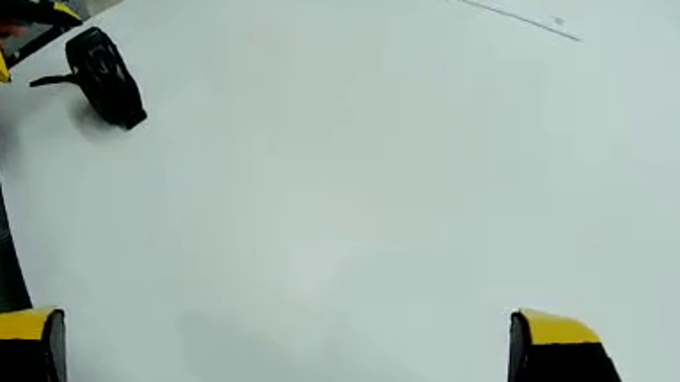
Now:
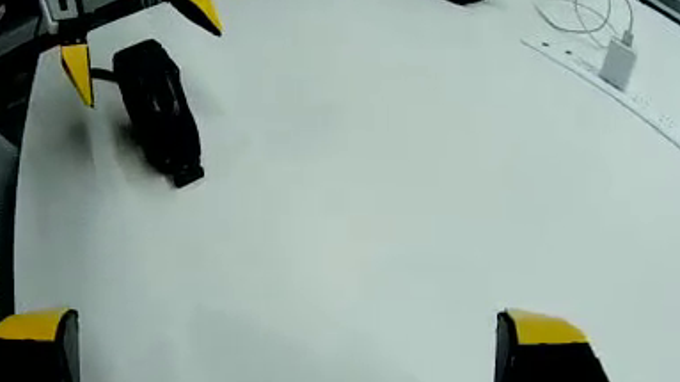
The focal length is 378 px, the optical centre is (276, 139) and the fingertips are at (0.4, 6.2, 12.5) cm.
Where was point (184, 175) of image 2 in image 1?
[132, 119]
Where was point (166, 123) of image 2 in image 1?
[115, 85]
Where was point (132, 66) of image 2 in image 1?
[81, 47]
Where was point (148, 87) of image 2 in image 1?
[96, 56]
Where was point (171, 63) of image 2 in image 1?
[110, 41]
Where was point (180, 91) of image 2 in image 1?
[121, 60]
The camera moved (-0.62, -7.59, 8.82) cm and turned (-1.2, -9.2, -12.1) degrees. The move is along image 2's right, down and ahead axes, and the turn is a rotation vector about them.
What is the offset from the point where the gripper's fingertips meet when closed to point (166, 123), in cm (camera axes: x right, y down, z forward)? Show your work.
In image 1: (115, 85)
Lens distortion: too large to triangulate
Depth by eye ≈ 25.6 cm
Right of the camera ≈ -7.7 cm
Down from the camera ≈ -1.1 cm
Offset = (right, down, depth) − fingertips = (-7.7, -1.1, 25.6) − (0.4, 6.2, 12.5) = (-8.1, -7.3, 13.1) cm
Between the fingers? no
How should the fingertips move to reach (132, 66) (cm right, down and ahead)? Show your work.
In image 1: (81, 47)
Lens distortion: too large to triangulate
Depth by eye ≈ 25.8 cm
Right of the camera ≈ -10.5 cm
Down from the camera ≈ -5.3 cm
Offset = (right, down, depth) − fingertips = (-10.5, -5.3, 25.8) − (0.4, 6.2, 12.5) = (-10.9, -11.5, 13.3) cm
Between the fingers? no
